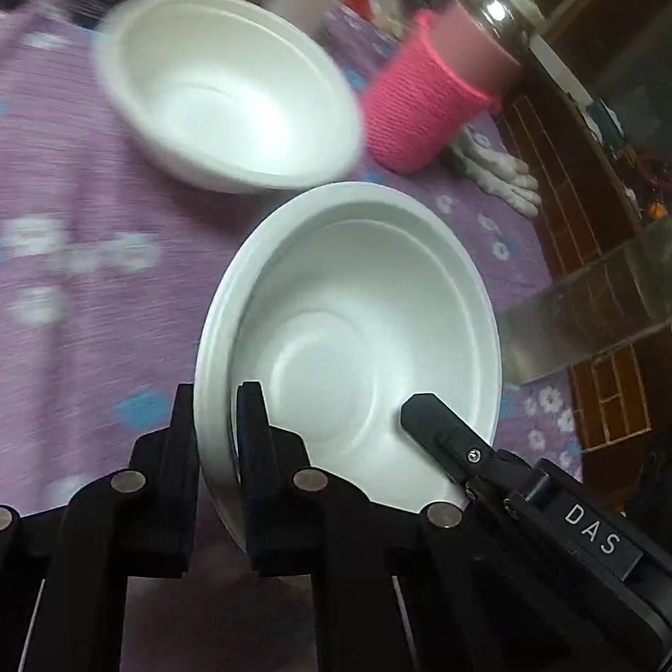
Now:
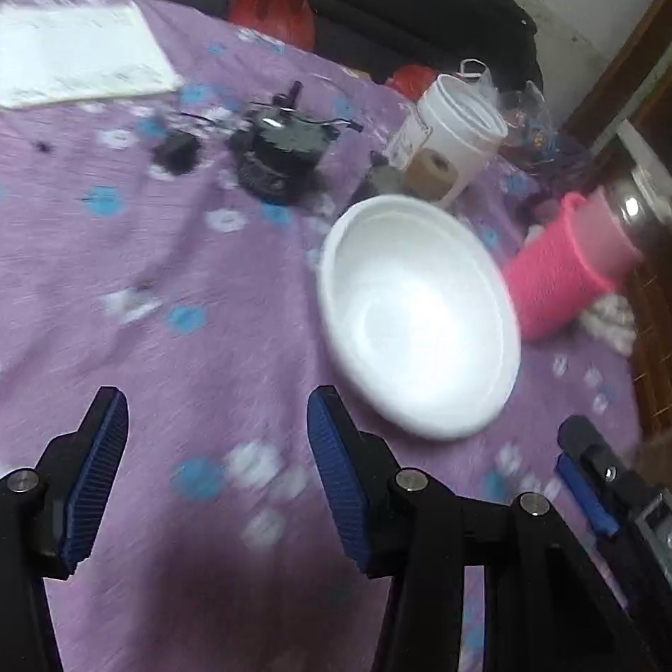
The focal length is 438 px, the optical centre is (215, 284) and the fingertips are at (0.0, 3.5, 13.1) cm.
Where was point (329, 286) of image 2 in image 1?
[118, 61]
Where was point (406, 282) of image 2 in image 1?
[235, 86]
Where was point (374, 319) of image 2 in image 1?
[192, 111]
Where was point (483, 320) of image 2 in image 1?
[317, 101]
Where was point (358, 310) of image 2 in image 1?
[172, 102]
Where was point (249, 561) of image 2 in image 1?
[23, 339]
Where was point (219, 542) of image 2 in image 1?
out of view
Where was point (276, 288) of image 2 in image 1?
[85, 87]
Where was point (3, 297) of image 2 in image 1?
out of view
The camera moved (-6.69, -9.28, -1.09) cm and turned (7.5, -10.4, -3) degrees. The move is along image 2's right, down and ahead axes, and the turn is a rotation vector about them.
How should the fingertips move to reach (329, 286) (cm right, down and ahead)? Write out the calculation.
Match in image 1: (118, 61)
Lens distortion: too large to triangulate
Depth ~ 21.2 cm
Right of the camera = (x - centre x) * depth / focal length = (329 - 215) * 21.2 / 438 = 5.5 cm
Down from the camera = (y - centre y) * depth / focal length = (286 - 284) * 21.2 / 438 = 0.1 cm
Offset = (right, down, depth) - fingertips = (5.5, 0.1, 21.2) - (0.0, 3.5, 13.1) = (5.5, -3.4, 8.1) cm
Between the fingers? no
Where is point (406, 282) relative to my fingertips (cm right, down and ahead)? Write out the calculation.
Match in image 1: (235, 86)
Lens distortion: too large to triangulate
Depth ~ 28.0 cm
Right of the camera ~ 13.1 cm
Down from the camera ~ -0.1 cm
Offset = (right, down, depth) - fingertips = (13.1, -0.1, 28.0) - (0.0, 3.5, 13.1) = (13.1, -3.6, 14.9) cm
Between the fingers? no
